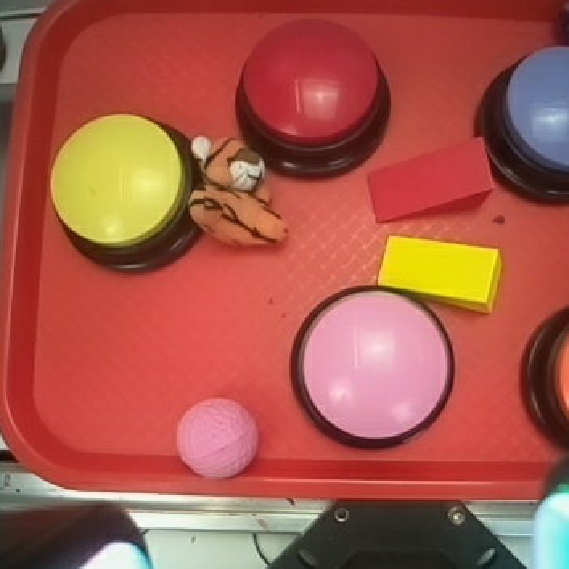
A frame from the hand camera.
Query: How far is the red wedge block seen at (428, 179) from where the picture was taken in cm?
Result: The red wedge block seen at (428, 179) appears at a camera distance of 28.9 centimeters.
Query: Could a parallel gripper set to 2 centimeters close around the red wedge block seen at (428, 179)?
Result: No.
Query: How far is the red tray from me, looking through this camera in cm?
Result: The red tray lies at roughly 29.6 centimeters from the camera.
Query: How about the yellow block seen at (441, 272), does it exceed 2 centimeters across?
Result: Yes.
